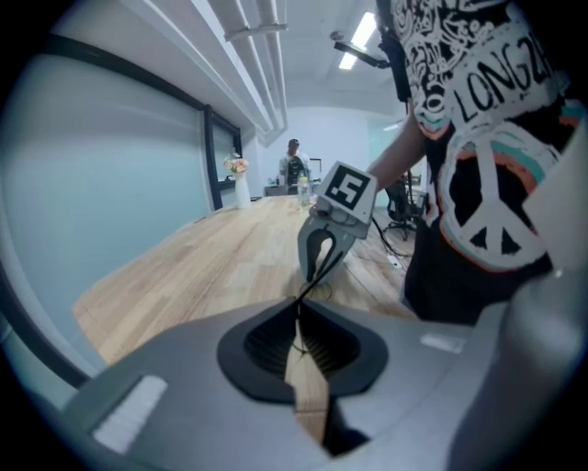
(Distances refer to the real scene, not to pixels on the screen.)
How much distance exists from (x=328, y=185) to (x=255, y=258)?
237mm

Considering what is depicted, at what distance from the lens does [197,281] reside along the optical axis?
24.6cm

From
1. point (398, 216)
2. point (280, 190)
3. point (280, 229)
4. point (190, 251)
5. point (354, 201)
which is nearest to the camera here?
point (354, 201)

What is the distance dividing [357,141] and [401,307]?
385.2 centimetres

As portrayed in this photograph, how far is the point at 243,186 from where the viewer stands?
860 millimetres

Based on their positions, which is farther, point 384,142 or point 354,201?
point 384,142

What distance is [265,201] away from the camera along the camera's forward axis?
1.143 meters

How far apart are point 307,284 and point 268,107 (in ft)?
8.220

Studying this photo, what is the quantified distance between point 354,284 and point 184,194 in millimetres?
1383

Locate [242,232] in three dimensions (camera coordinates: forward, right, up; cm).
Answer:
(49.7, -20.0, -0.3)

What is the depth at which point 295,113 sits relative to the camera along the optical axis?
267.6cm

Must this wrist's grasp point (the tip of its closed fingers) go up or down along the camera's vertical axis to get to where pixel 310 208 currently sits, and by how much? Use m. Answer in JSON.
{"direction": "up", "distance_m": 0.095}

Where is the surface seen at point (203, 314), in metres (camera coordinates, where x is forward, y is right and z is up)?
(0.174, -0.144, -0.129)

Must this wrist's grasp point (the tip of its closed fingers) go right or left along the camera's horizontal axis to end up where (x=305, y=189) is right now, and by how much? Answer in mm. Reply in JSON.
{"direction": "right", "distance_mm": 43}

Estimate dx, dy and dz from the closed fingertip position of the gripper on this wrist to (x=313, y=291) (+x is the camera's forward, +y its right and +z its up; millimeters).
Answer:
(115, 23, -49)

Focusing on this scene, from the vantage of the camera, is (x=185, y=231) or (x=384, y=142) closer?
(x=185, y=231)

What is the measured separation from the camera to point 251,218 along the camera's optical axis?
659 millimetres

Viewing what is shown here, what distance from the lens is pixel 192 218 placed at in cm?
111.5

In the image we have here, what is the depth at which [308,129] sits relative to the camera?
2809mm

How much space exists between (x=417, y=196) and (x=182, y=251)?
3.135 metres

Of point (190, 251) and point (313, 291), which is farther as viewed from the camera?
point (190, 251)

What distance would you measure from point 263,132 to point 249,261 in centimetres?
322.1

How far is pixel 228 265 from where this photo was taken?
304mm

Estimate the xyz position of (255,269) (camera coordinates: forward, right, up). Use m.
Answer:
(0.290, -0.087, -0.082)

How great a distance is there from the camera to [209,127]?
1.101 meters

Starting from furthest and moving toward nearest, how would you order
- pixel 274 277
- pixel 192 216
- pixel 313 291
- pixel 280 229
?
pixel 192 216 → pixel 280 229 → pixel 274 277 → pixel 313 291

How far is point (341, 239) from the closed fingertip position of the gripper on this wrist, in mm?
134
